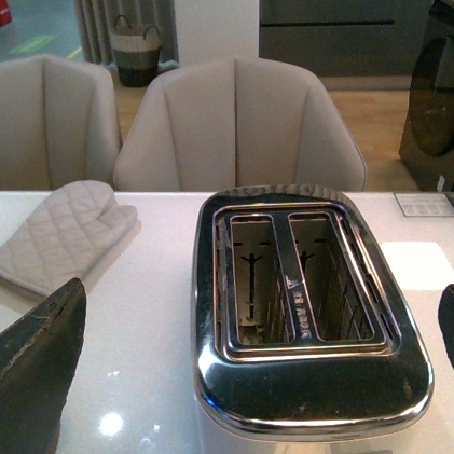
In gripper coordinates, how is the toaster offset from the fingertips? Reply in plain English.
The displacement from the fingertips to the toaster in the end-effector frame is 5.0 centimeters to the right, 14.9 centimeters down and 15.3 centimeters forward.
